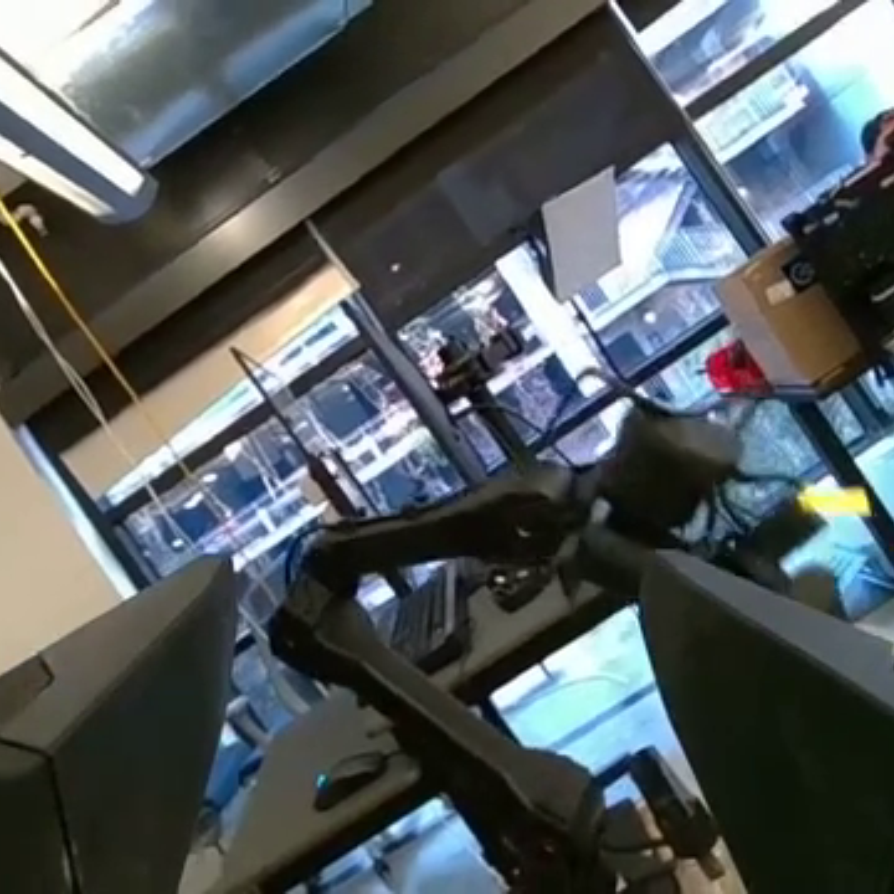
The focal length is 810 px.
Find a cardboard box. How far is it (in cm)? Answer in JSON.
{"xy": [800, 343], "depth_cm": 214.9}
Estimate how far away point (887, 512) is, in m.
2.448
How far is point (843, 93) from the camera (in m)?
3.372
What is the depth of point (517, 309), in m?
3.544
